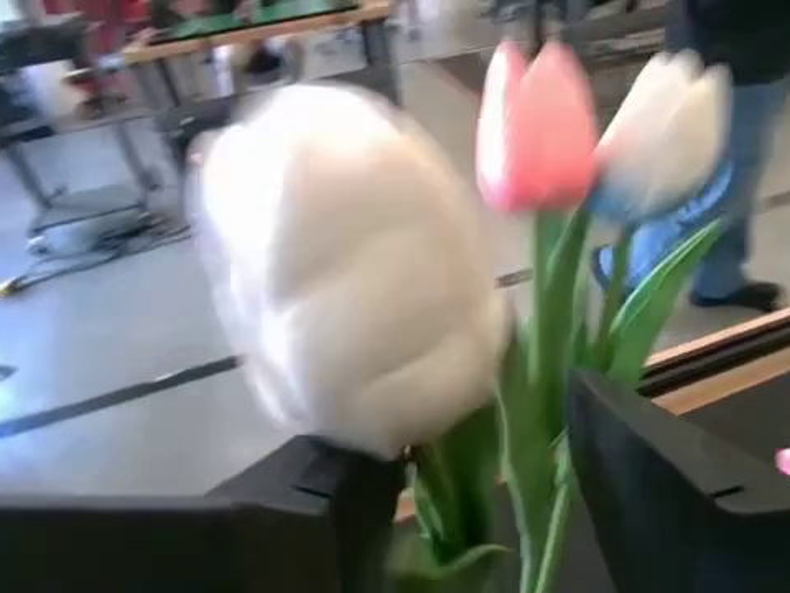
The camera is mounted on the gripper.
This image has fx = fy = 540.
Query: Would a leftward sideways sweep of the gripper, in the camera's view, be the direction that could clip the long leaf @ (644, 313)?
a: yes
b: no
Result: b
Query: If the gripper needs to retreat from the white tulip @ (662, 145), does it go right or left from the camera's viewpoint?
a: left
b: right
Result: a
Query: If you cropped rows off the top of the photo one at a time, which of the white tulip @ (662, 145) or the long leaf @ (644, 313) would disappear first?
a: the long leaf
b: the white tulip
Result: b
